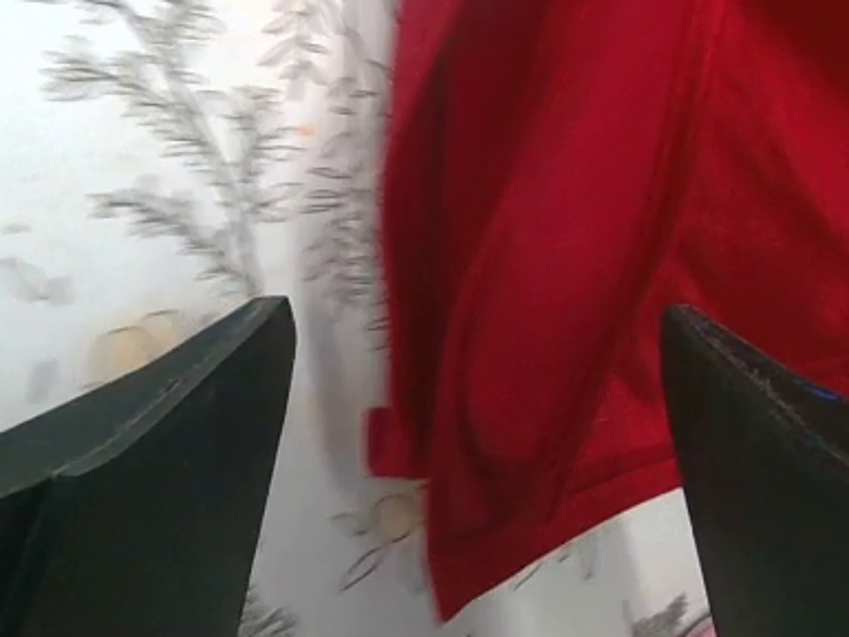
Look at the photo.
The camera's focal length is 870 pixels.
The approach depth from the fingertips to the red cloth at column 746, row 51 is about 0.085 m.
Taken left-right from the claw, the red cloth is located 0.066 m right.
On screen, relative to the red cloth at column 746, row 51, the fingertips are lower.
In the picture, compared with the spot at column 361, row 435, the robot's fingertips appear higher.
